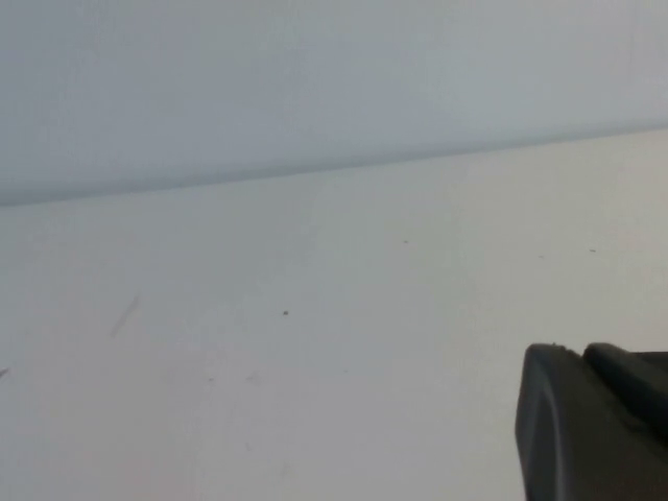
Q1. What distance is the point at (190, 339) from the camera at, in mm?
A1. 504 millimeters.

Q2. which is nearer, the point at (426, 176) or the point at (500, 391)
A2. The point at (500, 391).

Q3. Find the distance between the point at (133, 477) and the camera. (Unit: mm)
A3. 385 millimeters.

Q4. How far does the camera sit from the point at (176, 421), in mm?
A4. 423 millimeters.

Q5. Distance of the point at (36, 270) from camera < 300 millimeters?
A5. No.

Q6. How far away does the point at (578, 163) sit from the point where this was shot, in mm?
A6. 694 millimeters.

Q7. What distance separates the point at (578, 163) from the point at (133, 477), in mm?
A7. 552 millimeters.

